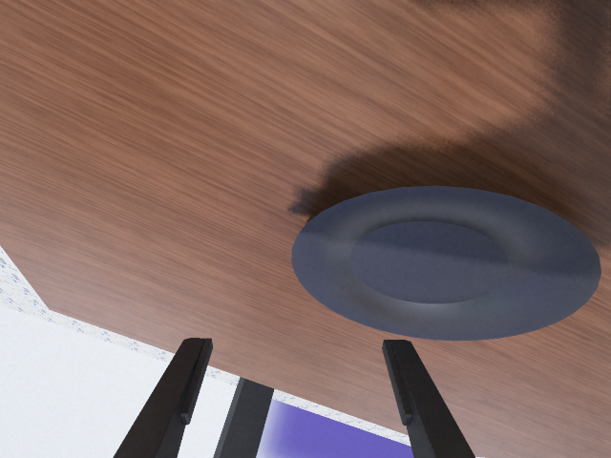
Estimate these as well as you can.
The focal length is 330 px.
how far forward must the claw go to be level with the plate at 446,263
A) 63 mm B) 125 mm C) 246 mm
A
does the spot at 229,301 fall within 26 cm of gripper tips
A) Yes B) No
A
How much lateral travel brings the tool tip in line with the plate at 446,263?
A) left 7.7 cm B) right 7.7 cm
B
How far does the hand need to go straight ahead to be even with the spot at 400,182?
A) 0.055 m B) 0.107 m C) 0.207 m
A
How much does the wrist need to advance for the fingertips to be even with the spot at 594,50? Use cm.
2.2 cm.
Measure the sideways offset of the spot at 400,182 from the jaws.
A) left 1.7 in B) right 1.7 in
B
